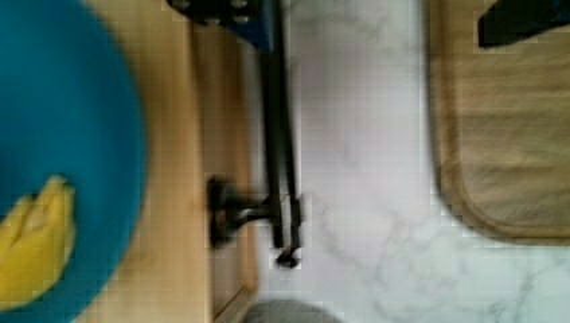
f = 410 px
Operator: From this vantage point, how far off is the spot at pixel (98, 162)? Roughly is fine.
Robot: 25cm
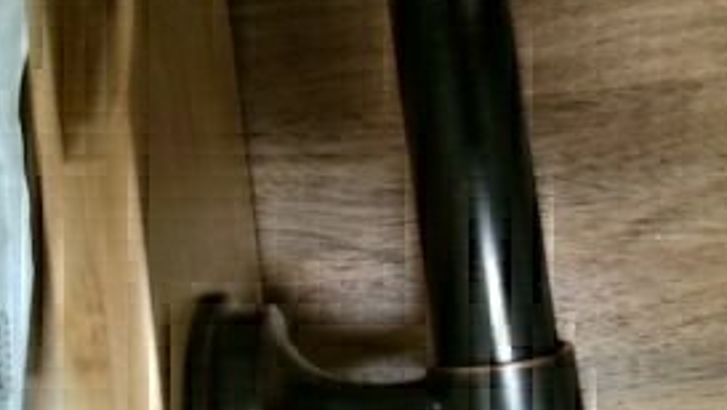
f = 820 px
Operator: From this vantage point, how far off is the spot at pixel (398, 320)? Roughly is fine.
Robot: 21cm
